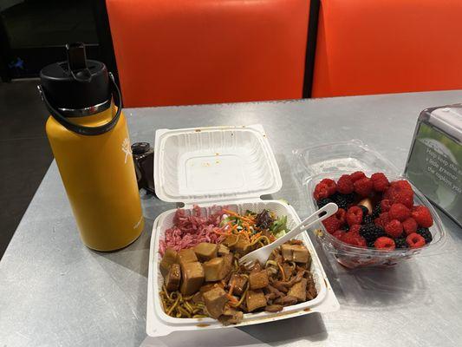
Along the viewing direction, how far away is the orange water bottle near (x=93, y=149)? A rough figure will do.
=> 578mm
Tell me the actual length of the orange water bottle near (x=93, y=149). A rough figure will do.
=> 235mm
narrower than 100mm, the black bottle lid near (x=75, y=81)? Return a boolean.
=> true
